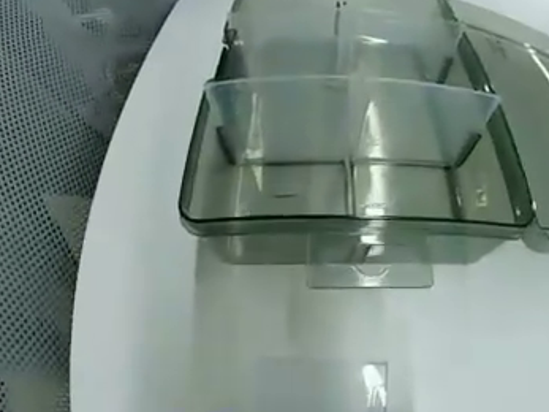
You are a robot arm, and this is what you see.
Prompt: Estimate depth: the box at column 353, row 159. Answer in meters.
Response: The camera is 0.154 meters from the box at column 353, row 159.

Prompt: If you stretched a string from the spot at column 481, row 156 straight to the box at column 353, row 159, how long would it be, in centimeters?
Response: Estimated: 5.9 centimeters.

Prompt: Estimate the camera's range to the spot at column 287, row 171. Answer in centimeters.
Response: Around 15.4 centimeters.

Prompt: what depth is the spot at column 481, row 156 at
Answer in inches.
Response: 4.8 inches.

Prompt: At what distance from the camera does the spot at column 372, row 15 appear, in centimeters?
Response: Approximately 17.8 centimeters.

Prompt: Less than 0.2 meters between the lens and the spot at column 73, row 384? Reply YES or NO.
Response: YES

